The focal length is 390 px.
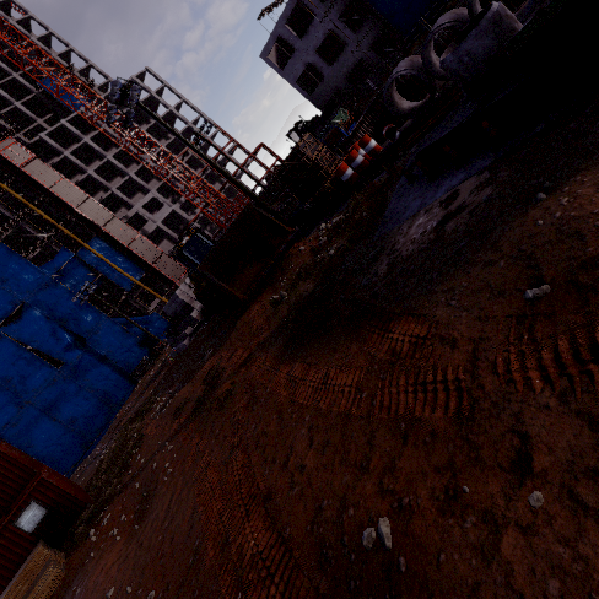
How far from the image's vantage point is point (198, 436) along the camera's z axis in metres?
10.8

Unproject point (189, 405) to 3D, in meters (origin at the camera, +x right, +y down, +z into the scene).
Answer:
(-3.89, 3.68, 14.03)

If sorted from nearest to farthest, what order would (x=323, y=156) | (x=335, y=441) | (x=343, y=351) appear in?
(x=335, y=441), (x=343, y=351), (x=323, y=156)

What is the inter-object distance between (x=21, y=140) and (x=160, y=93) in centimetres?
2451

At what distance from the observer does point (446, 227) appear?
257 inches

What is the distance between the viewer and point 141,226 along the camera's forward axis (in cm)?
6042

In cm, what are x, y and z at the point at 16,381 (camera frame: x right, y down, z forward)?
(-3039, 862, 4182)

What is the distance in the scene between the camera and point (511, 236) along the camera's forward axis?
15.7 feet

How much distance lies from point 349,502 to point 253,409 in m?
4.59

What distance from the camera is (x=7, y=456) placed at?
61.9 ft

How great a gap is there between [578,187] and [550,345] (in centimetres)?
198

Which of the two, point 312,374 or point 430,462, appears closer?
point 430,462

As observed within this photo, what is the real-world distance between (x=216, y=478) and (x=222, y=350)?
27.0 feet

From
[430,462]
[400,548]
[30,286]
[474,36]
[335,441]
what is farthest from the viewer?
[30,286]

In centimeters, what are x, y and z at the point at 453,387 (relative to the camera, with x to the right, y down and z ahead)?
(155, 87, 413)

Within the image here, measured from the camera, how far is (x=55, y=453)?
137 feet

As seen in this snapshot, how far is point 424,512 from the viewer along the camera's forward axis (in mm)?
3340

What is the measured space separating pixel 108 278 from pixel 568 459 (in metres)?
54.2

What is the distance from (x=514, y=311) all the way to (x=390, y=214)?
18.6 ft

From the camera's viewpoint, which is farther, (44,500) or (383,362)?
(44,500)

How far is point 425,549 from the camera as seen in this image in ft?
10.2

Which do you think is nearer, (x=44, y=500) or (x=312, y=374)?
(x=312, y=374)

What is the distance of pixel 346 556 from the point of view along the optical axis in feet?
12.8
